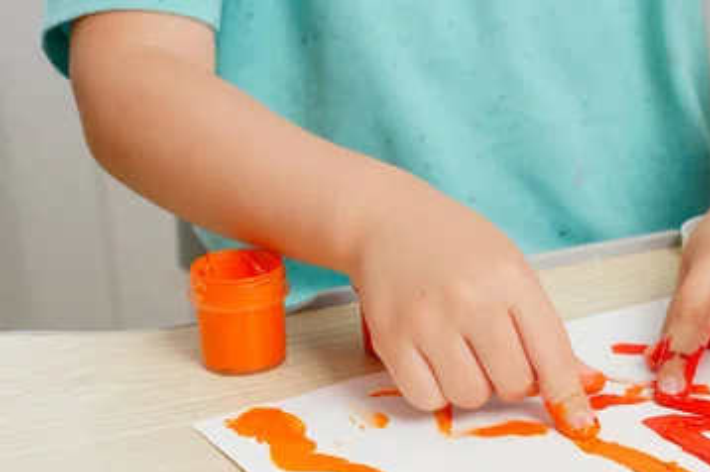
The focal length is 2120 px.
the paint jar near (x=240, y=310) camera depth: 0.744 m.
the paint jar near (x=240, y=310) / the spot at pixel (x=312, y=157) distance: 0.066 m.
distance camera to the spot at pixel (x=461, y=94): 0.966 m.
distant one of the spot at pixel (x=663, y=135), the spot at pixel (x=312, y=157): The spot at pixel (x=663, y=135).
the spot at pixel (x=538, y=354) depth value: 0.717 m.
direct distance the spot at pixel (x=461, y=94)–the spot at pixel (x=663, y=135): 0.106 m.
